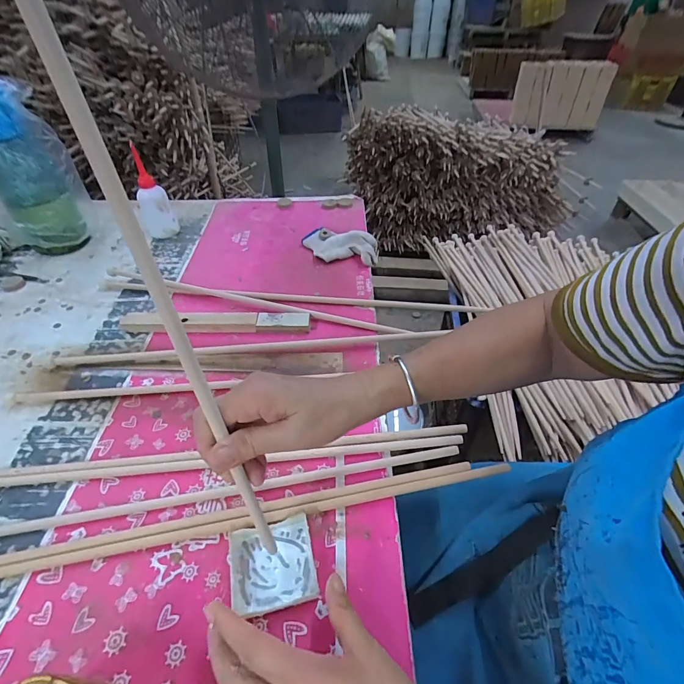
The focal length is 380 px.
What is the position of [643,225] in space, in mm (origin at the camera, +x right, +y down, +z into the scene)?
(1630, -629, 2041)

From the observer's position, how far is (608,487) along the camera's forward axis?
23.3 centimetres

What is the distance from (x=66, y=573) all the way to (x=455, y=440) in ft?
1.364

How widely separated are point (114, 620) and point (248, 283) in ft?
1.631

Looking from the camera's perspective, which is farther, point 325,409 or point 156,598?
point 156,598

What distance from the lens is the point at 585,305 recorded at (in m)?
0.305

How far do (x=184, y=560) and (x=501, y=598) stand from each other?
12.02 inches

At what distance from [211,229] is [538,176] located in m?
1.279

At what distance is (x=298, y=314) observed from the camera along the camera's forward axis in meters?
0.595

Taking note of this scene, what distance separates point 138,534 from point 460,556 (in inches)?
13.16

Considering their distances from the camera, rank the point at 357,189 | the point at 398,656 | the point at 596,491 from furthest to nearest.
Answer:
the point at 357,189 > the point at 398,656 > the point at 596,491

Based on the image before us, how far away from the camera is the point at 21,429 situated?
18.48 inches

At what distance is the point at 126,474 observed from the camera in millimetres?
425

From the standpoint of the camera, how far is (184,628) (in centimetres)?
32.5

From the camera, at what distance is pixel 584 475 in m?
0.265

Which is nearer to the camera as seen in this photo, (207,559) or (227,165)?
(207,559)

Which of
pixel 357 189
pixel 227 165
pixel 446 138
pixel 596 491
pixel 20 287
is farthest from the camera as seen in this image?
pixel 227 165

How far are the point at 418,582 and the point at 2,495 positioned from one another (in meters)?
0.461

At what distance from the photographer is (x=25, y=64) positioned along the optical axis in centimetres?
106.9

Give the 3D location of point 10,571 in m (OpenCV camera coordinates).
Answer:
(-0.311, 0.216, 0.354)

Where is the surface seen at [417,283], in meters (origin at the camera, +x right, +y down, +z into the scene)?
(0.315, -0.246, 1.578)

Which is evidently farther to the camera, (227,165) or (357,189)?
(227,165)

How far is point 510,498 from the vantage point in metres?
0.409
